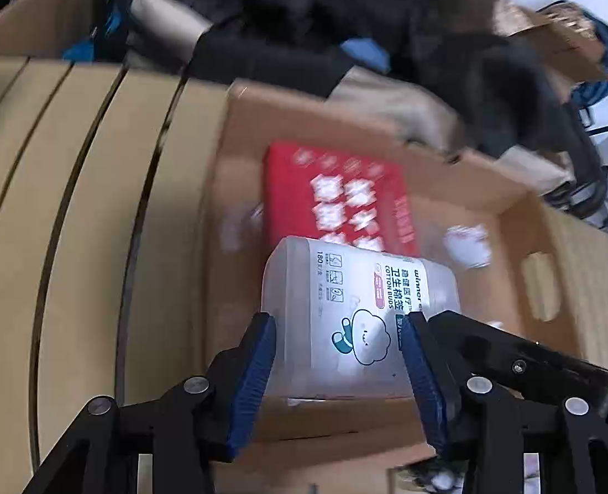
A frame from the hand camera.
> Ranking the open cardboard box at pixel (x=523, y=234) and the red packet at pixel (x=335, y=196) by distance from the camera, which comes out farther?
The open cardboard box is deeper.
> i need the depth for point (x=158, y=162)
About 22.8 cm from the camera.
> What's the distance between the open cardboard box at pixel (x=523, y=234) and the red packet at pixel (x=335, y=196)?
About 22.1 cm, straight-line.
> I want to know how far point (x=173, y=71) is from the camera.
Roughly 34.1 cm.
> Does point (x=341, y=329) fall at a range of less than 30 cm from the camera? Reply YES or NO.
YES
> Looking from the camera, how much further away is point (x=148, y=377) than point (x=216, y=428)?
Roughly 10.7 cm farther from the camera.
